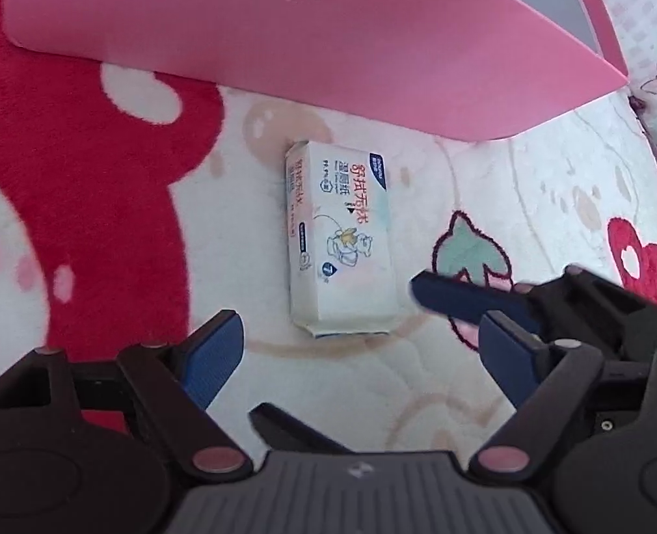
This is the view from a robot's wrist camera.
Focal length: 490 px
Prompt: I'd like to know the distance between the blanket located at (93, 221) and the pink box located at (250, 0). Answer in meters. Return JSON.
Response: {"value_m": 0.096}

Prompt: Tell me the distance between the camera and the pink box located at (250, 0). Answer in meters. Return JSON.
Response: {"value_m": 0.145}

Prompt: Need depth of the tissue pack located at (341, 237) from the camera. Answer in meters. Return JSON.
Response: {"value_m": 0.202}

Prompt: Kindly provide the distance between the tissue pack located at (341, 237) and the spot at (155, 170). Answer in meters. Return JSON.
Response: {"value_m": 0.081}

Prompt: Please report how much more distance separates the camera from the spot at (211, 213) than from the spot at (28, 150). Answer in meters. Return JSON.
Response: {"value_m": 0.041}

